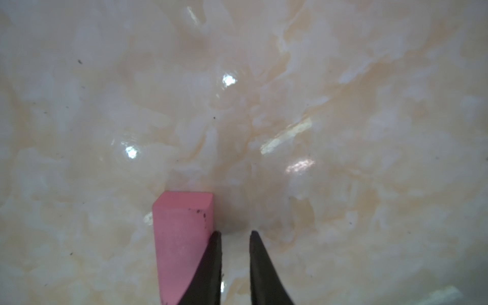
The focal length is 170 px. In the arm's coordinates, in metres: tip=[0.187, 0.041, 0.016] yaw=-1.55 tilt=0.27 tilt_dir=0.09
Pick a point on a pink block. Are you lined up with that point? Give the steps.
Pink block: pixel (182, 238)
Spot straight below the gripper: (240, 230)
Error right in the picture: about -0.029 m
Error up in the picture: about 0.009 m (measured parallel to the ground, though from here the point appears below the landing spot)
Picture right, in the arm's axes = (cos(yaw), sin(yaw)) = (cos(-1.55), sin(-1.55)) = (0.021, -1.000)
Picture up, in the arm's axes = (-sin(yaw), cos(yaw)) = (1.000, 0.021)
Move = error right * picture right + error up * picture up = -0.029 * (0.021, -1.000) + 0.009 * (1.000, 0.021) = (0.008, 0.029) m
Target = tip + move = (0.187, 0.041) + (0.008, 0.029) = (0.195, 0.070) m
Distance to move = sqrt(0.008^2 + 0.029^2) = 0.030 m
Lined up (within 0.02 m)? 0.030 >= 0.02, so no
